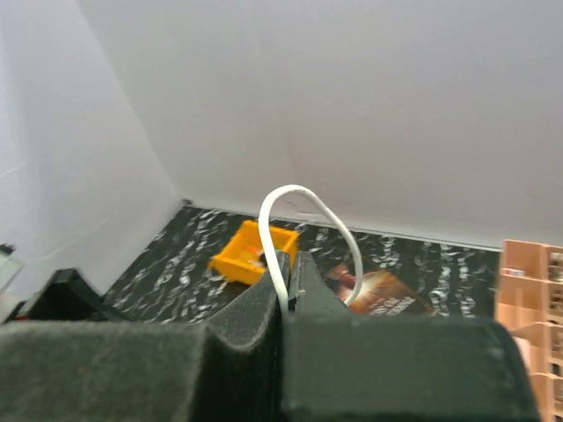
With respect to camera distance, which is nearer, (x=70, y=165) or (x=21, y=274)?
(x=21, y=274)

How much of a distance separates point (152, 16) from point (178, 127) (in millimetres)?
253

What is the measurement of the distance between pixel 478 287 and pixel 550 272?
122 millimetres

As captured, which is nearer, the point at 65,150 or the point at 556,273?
the point at 556,273

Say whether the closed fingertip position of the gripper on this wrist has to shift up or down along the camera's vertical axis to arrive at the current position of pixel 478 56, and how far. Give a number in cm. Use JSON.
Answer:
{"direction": "up", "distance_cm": 25.6}

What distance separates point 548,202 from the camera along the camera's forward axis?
651 mm

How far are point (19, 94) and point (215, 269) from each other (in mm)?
508

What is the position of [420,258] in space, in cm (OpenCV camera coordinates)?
(28.8, 10.0, 77.0)

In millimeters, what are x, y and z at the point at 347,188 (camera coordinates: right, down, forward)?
(147, -50, 845)

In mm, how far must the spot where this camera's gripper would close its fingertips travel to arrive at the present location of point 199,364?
112

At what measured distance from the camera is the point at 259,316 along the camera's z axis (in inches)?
3.24

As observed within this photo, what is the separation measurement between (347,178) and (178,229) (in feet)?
1.57

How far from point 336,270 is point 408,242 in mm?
173

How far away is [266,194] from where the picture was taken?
3.217 ft

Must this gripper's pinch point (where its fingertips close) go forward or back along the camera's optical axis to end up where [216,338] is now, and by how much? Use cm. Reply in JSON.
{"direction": "back", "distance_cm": 10.8}

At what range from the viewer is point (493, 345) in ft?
0.10

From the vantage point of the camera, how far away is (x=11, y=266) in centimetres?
28.0

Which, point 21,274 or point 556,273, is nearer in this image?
point 556,273

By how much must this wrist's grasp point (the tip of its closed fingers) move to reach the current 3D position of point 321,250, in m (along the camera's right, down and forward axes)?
(0.087, 0.069, 0.708)

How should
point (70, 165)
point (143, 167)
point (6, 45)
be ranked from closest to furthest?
point (6, 45), point (70, 165), point (143, 167)

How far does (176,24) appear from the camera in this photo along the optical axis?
767 mm

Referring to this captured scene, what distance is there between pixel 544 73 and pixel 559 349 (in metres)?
0.42

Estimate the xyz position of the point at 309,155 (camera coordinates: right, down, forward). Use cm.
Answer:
(6.2, -12.2, 83.4)

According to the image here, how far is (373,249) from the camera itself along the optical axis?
82.0 cm

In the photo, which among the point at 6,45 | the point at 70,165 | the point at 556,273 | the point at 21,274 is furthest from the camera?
the point at 70,165

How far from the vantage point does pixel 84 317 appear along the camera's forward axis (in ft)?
1.15

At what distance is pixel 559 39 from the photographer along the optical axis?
497mm
